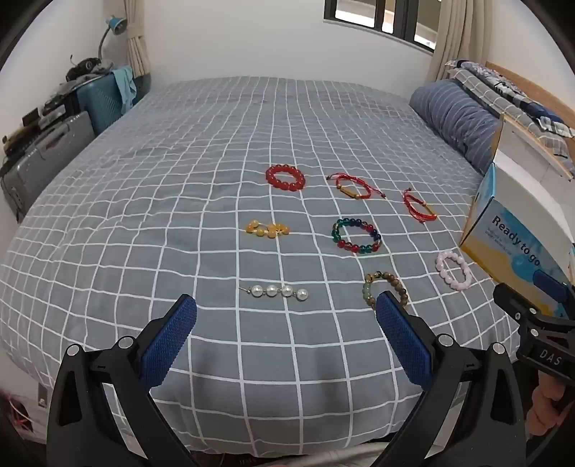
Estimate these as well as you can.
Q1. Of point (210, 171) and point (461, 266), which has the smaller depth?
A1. Point (210, 171) and point (461, 266) differ in depth, and the closer of them is point (461, 266).

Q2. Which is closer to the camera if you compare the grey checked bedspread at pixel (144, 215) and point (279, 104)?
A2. Looking at the grey checked bedspread at pixel (144, 215) and point (279, 104), the camera sits closer to the grey checked bedspread at pixel (144, 215).

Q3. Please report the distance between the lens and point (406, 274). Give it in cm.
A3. The z-distance from the camera to point (406, 274) is 25.0 cm.

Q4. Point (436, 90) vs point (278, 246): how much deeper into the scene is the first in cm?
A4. The offset in depth of point (436, 90) relative to point (278, 246) is 42.9 cm.

